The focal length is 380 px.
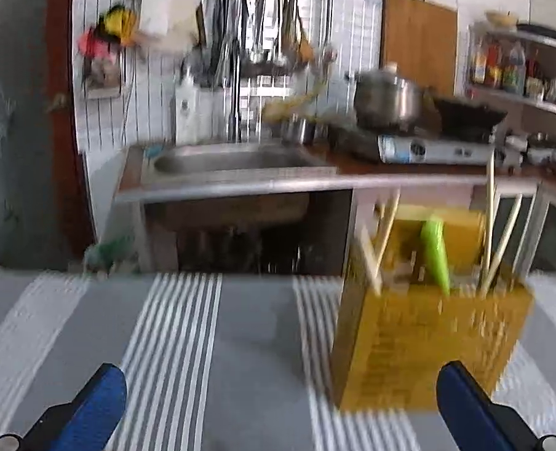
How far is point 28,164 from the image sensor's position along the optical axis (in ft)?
3.997

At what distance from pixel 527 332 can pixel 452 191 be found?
91.1 centimetres

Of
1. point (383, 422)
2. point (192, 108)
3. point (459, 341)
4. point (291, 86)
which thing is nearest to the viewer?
point (459, 341)

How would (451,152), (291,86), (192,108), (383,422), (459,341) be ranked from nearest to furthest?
1. (459,341)
2. (383,422)
3. (451,152)
4. (192,108)
5. (291,86)

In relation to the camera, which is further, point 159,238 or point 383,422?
point 159,238

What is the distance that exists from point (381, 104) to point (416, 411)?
3.456ft

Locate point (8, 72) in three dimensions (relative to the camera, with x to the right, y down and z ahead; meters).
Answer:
(-0.984, -0.592, 1.061)

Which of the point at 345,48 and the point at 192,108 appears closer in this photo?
the point at 192,108

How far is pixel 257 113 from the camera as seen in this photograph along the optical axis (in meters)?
1.356

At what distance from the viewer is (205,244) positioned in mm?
1412

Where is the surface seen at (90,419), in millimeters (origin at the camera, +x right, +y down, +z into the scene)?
(-50, 50, 82)

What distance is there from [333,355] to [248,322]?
0.103 metres

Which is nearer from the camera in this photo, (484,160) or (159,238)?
(159,238)

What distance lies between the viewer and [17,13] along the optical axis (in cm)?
98.0

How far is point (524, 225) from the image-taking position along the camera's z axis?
1339 millimetres

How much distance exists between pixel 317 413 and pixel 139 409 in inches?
6.00

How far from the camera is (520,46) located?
1438 mm

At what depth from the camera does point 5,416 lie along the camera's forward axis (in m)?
0.240

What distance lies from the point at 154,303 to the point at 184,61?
1.095m

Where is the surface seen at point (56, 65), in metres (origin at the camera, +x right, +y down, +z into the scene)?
(-0.791, -0.596, 1.114)

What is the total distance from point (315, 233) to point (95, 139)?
867mm

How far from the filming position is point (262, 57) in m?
1.238

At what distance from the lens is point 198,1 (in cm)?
109.1
